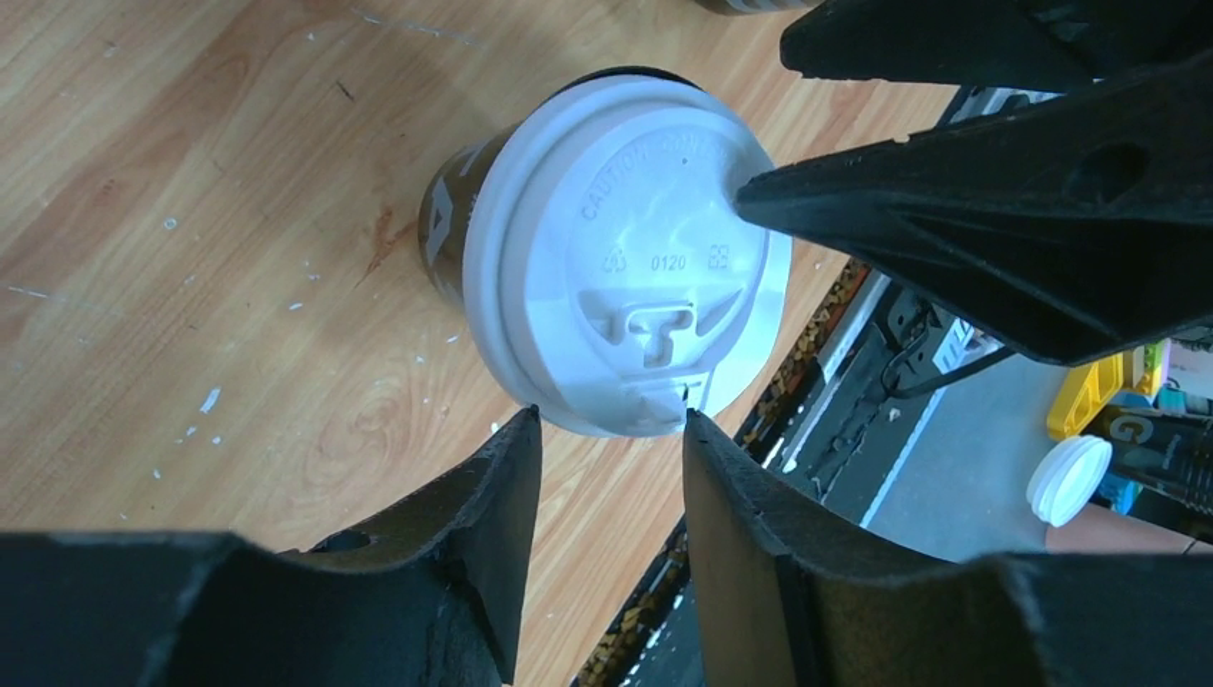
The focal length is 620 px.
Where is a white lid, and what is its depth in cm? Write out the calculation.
Pixel: (625, 282)
Opposite edges: (598, 436), (657, 79)
Apparent size = √((657 - 598)² + (436 - 79)²) = 362 px
Actual size ≈ 8.3 cm
Depth = focal length × actual size / apparent size = 620 × 8.3 / 362 = 14.2 cm
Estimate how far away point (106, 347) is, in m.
0.174
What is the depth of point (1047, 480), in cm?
56.5
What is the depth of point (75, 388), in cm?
17.2
